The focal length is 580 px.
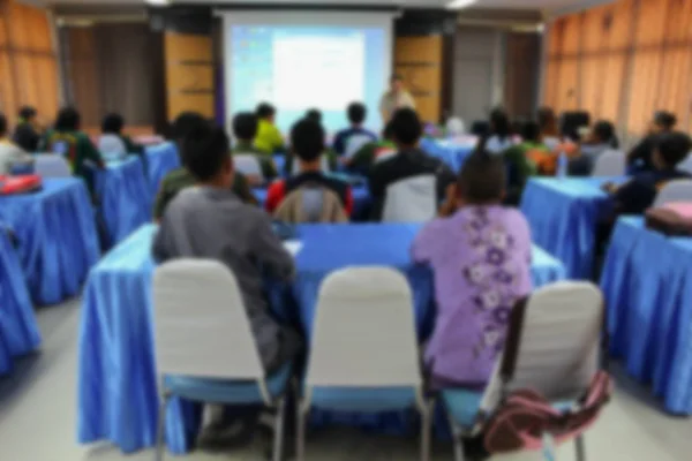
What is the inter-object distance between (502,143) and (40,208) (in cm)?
411

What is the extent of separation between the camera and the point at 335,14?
29.8 ft

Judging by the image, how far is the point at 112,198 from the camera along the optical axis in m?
4.77

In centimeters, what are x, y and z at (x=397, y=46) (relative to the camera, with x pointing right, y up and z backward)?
(89, 320, -1004)

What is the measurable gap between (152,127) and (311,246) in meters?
9.33

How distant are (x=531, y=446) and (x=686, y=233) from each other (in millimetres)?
1419

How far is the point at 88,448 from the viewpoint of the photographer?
2213mm

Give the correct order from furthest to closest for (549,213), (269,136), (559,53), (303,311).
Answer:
(559,53) → (269,136) → (549,213) → (303,311)

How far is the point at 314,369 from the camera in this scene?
1682mm

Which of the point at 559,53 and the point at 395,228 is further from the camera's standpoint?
the point at 559,53

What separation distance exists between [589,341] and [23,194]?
322cm

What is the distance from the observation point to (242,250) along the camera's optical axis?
176 cm

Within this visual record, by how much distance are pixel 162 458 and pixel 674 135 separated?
2.95 meters

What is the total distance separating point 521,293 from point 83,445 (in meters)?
1.74

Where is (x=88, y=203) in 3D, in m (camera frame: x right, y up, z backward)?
(-1.84, 0.19, -4.12)

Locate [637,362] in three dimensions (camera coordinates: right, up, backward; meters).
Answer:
(1.37, -0.62, -2.72)

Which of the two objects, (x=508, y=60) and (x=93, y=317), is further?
(x=508, y=60)

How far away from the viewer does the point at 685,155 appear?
3.11m

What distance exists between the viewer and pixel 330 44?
9.20 metres

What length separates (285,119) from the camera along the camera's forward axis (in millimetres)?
9438

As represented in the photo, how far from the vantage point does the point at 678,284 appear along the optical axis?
7.84 feet

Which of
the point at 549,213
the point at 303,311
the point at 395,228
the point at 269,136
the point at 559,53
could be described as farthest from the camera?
the point at 559,53

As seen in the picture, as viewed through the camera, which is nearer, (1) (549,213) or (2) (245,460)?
(2) (245,460)
